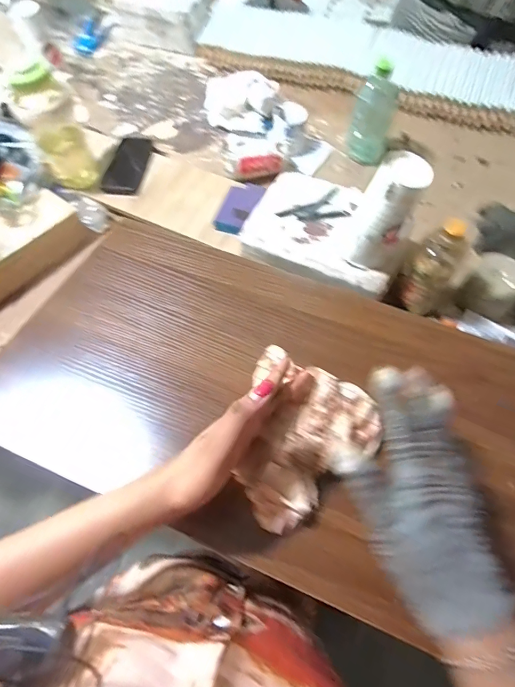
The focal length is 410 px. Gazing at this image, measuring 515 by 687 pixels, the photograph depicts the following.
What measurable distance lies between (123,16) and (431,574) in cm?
146.9

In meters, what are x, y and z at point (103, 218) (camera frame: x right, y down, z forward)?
(-0.316, -0.256, 0.852)

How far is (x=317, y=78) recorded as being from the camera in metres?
1.054

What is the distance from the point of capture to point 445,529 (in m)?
0.262

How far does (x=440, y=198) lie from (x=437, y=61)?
1.263 feet

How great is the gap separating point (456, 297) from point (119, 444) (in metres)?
0.620

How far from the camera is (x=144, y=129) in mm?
1052

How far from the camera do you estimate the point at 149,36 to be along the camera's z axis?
1.135 meters

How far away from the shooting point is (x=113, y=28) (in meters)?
1.240

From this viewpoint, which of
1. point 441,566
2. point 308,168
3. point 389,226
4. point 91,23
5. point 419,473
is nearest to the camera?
point 441,566

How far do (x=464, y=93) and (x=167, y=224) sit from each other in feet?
2.459

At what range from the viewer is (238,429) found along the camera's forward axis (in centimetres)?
32.0

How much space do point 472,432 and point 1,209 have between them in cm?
87.6

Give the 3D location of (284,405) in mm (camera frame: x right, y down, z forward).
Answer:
(26, 60, 402)

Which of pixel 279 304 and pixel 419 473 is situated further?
pixel 279 304

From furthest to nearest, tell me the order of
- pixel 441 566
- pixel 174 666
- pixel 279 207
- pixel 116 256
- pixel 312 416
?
pixel 279 207, pixel 116 256, pixel 312 416, pixel 441 566, pixel 174 666

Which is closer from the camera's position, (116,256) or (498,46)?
(116,256)

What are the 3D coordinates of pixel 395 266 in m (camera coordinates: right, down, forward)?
(0.259, -0.144, 0.779)

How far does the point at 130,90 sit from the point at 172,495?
1.173m

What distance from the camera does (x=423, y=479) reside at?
0.907 feet

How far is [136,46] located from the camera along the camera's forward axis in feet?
4.020

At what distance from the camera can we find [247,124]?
38.52 inches
